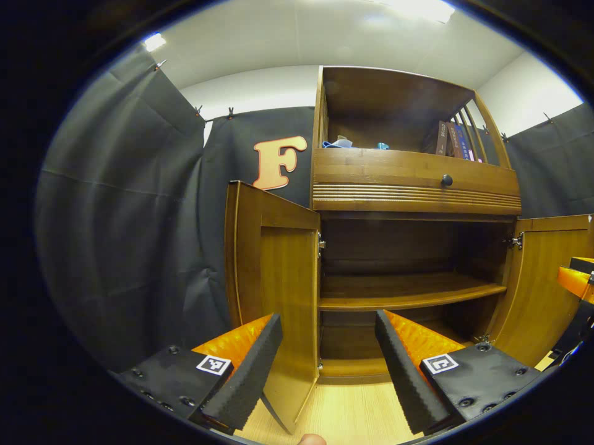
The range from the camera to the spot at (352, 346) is 532 millimetres.
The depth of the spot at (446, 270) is 573 millimetres.
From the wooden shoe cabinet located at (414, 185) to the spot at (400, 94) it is 531 millimetres.
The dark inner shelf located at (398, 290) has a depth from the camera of 434 millimetres.
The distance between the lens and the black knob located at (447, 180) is 294 millimetres.
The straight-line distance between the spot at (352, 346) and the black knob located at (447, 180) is 637 millimetres.
